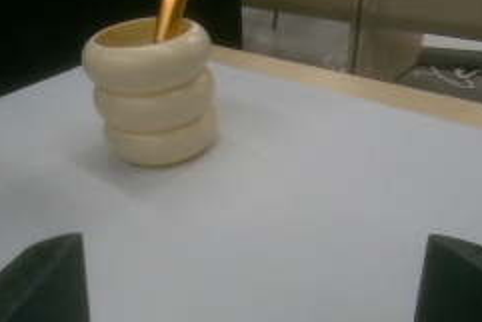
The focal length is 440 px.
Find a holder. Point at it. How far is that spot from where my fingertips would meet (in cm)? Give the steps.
Where the fingertips would meet: at (245, 251), depth ~ 11.2 cm
Holder: at (153, 91), depth ~ 32.9 cm
Forward = object depth - fingertip depth = 32.9 - 11.2 = 21.7 cm
Right of the fingertips ~ -5.3 cm
Down from the fingertips ~ -10.8 cm
Distance = sqrt(forward**2 + right**2 + down**2) = sqrt(21.7**2 + (-5.3)**2 + (-10.8)**2) = 24.8 cm
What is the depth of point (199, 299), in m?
0.258
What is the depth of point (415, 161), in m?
0.344
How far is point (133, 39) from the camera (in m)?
0.382
